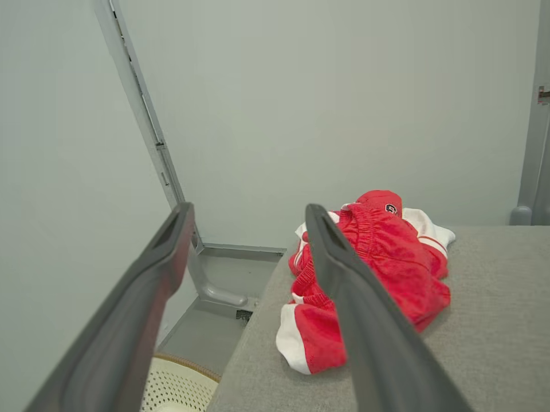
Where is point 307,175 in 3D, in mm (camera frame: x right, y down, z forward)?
(93, -89, 816)

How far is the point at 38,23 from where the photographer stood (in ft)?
1.298

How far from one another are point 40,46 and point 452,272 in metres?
0.692

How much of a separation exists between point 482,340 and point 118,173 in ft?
2.038

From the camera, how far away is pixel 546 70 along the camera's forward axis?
0.549m

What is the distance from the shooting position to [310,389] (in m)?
0.270

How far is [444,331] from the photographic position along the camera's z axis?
0.958ft

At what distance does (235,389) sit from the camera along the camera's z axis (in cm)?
28.8

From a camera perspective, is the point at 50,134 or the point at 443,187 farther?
the point at 443,187

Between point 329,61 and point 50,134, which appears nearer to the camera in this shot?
point 50,134

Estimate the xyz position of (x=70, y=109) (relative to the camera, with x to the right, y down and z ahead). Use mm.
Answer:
(-369, -175, 456)

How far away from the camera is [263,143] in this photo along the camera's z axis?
2.664ft

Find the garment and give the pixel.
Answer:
(378,269)

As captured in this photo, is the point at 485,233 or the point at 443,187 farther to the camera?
the point at 443,187

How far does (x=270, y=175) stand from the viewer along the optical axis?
2.812 feet

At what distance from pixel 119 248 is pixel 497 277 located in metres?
0.621

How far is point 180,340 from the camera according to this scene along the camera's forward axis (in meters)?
0.788

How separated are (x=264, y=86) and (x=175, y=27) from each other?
30.5 centimetres
